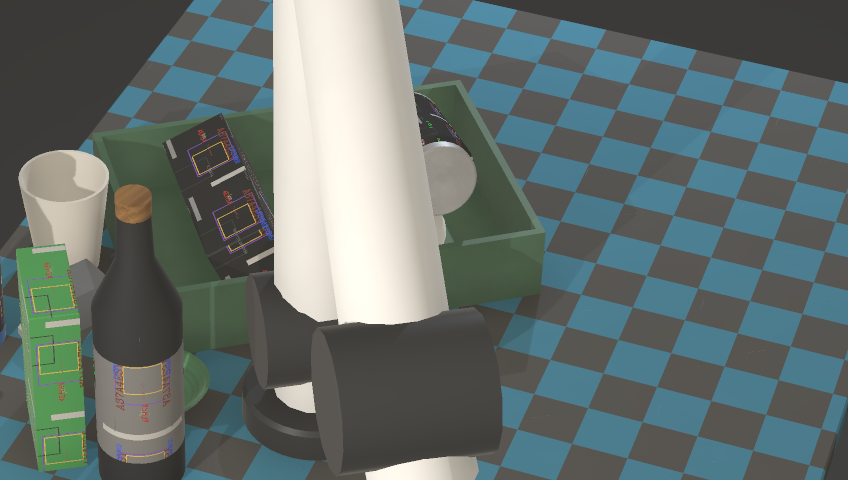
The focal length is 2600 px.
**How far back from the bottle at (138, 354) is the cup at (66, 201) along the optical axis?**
1.1 feet.

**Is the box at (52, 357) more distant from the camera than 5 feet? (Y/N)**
Y.

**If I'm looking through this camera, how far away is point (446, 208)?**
8.1 feet.

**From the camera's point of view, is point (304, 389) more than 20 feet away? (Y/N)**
N.

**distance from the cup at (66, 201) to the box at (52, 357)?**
1.1 feet.

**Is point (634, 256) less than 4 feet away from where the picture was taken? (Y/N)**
N.

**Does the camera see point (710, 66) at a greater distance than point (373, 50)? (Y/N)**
Y.

